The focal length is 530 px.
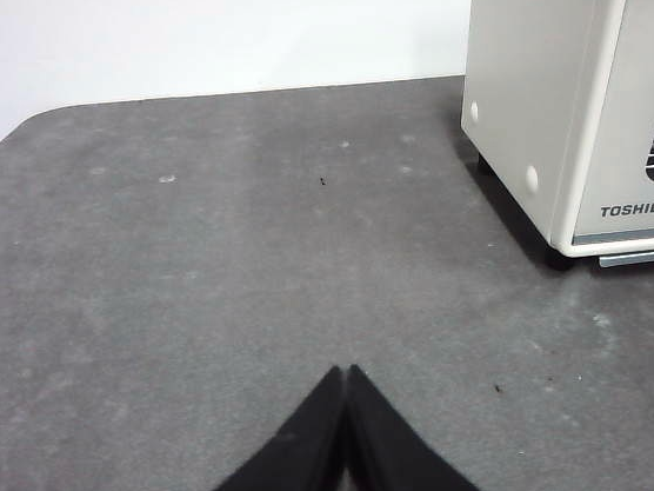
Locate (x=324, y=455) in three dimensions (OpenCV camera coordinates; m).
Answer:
(0.000, 0.035, 0.089)

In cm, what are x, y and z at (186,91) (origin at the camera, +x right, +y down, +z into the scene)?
(-18.1, -19.9, 70.1)

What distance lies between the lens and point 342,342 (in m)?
0.302

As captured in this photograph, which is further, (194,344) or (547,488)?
(194,344)

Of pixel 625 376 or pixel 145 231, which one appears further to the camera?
pixel 145 231

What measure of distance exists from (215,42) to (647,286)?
21.88 inches

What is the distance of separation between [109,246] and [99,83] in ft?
1.205

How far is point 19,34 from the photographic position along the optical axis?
25.38 inches

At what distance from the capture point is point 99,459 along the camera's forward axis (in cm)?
24.9

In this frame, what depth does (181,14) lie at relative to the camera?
650 millimetres

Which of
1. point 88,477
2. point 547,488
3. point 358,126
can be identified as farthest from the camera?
point 358,126

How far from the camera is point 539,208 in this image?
32.6cm

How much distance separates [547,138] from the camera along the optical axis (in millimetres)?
307

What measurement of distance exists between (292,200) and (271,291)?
0.124m

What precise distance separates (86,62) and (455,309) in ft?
1.885

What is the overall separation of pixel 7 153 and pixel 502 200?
1.650ft

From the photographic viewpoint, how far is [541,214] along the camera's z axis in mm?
323

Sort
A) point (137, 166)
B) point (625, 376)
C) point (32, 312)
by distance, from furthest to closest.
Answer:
point (137, 166) → point (32, 312) → point (625, 376)

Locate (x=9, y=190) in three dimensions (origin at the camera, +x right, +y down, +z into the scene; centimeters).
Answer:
(-28.7, -5.0, 49.8)

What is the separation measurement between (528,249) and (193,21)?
498 mm

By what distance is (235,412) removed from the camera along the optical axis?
266 mm

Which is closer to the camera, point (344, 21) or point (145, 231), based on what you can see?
point (145, 231)

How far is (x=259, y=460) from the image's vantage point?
0.083m
